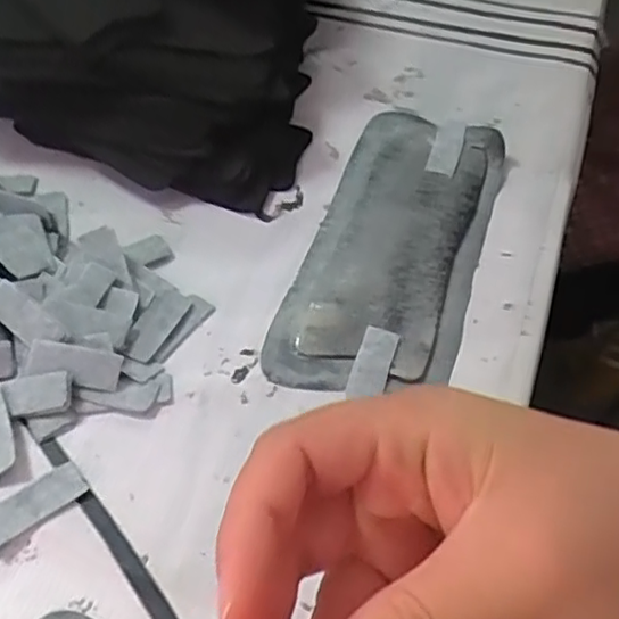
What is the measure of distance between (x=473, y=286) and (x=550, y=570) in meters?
0.268

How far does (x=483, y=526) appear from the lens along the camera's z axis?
0.566ft

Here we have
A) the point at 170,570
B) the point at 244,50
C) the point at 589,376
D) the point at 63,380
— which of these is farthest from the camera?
the point at 589,376

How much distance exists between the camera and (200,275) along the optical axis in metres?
0.422

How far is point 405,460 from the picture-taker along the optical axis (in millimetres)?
183

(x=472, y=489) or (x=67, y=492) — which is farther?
(x=67, y=492)

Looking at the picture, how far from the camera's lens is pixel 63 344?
0.365 metres

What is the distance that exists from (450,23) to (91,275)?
1.362ft

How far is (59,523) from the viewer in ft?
1.049

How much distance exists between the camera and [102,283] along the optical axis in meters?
0.395

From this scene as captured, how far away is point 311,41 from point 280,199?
0.205m

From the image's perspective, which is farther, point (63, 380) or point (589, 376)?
point (589, 376)

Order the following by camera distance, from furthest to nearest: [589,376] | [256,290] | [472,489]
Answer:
[589,376]
[256,290]
[472,489]

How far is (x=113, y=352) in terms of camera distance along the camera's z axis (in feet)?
1.198

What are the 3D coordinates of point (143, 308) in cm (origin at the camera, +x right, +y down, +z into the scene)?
(-9.2, 0.0, 39.8)

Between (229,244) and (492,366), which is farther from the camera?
(229,244)

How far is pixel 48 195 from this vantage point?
466 mm

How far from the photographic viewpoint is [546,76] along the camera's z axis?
587 millimetres

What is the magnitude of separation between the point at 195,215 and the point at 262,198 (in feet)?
0.149

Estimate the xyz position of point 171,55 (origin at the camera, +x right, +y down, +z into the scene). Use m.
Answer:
(-0.089, -0.164, 0.460)

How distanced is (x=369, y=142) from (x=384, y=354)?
0.621 ft

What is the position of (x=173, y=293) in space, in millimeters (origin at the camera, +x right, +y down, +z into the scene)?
(-77, -9, 408)

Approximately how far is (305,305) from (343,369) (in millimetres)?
47
